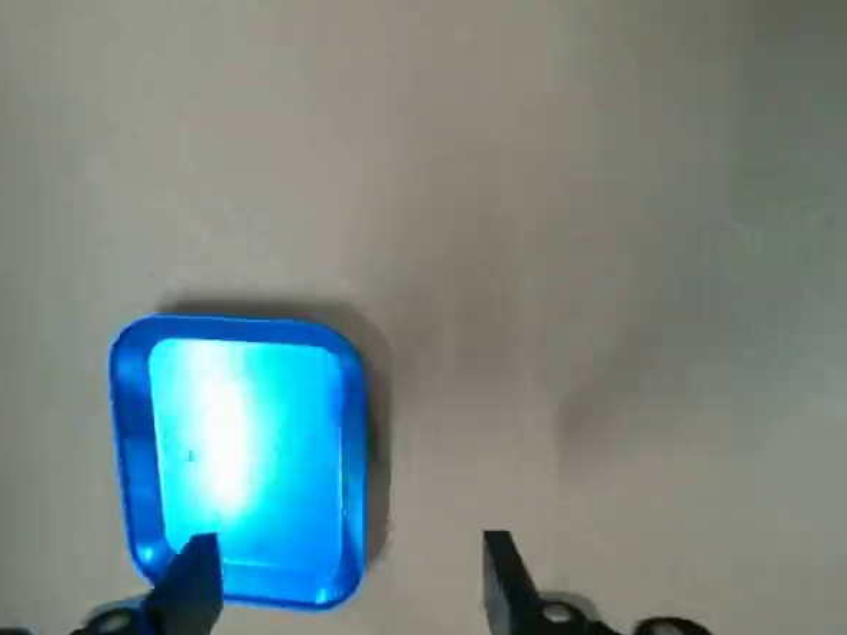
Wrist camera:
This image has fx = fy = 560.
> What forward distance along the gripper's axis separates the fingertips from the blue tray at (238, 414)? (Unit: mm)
Something like 52 mm.
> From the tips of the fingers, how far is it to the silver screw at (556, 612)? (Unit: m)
Estimated at 0.068 m.
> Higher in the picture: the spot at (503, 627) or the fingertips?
In the picture, the fingertips appear higher than the spot at (503, 627).
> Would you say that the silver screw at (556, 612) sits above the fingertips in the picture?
No.
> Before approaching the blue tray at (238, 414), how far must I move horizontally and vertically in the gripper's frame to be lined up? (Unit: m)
Move 0.046 m left and 0.025 m up.
